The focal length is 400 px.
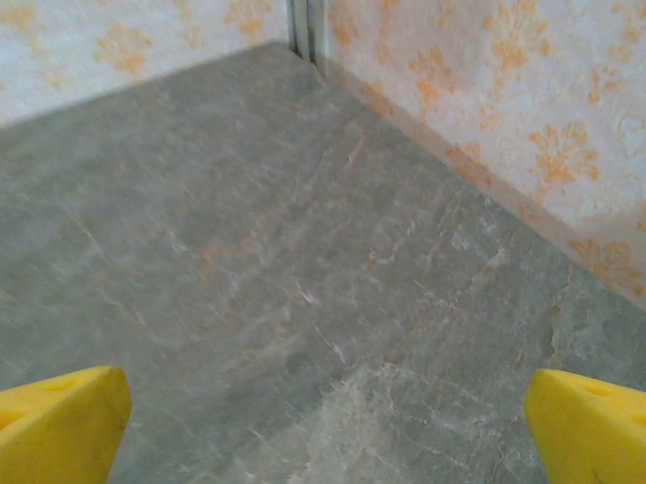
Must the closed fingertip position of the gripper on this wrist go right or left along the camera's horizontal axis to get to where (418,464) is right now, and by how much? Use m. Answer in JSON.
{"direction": "right", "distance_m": 0.045}

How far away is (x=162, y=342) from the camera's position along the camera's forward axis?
0.238 meters

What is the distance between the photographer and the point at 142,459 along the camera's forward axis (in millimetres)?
198

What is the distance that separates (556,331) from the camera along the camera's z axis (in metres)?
0.240

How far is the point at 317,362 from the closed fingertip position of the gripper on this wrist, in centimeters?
14.1

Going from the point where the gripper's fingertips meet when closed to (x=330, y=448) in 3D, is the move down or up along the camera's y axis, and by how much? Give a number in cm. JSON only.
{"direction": "down", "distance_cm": 7.2}

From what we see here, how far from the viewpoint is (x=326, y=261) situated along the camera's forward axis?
27.5 cm

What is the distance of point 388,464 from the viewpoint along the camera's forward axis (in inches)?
7.72

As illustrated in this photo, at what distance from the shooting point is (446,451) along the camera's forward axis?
0.199 metres

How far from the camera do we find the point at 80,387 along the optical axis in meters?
0.079

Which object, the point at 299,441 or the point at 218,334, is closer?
the point at 299,441

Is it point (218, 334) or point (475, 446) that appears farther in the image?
point (218, 334)

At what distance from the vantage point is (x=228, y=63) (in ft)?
1.486

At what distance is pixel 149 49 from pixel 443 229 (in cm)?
35.8

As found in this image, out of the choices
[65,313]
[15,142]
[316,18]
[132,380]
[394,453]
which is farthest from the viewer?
[316,18]

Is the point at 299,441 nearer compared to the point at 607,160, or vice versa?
the point at 299,441

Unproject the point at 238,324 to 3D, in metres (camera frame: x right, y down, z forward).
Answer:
(-0.055, 0.053, 0.245)

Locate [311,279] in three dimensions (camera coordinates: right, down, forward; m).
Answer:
(-0.011, 0.028, 0.266)

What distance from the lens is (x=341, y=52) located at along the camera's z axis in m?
0.470

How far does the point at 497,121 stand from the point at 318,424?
275mm

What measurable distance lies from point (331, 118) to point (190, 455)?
0.301 meters

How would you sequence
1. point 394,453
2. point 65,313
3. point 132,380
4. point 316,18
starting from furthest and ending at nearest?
point 316,18, point 65,313, point 132,380, point 394,453

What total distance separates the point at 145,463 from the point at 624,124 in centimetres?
34.3

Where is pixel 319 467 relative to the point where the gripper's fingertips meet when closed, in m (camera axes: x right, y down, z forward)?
(-0.004, 0.079, 0.102)

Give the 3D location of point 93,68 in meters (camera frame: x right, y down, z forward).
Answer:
(-0.237, -0.173, 0.396)

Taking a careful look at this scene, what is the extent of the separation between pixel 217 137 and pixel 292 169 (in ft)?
0.280

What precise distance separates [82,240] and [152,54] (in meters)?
0.238
